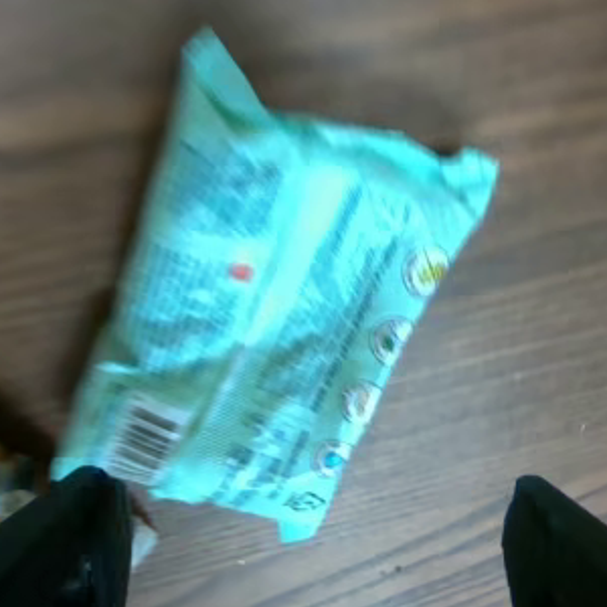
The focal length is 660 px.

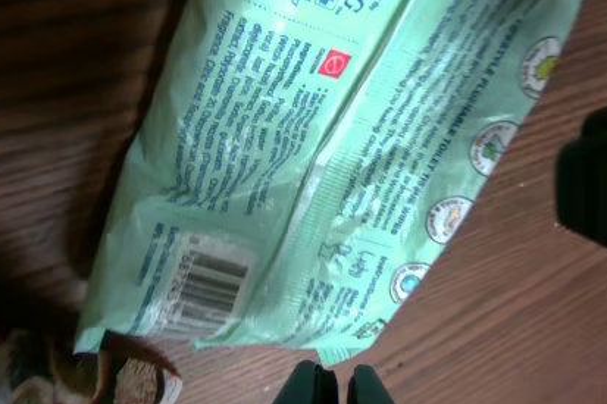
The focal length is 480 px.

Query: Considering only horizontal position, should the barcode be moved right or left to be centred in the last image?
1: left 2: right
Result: 2
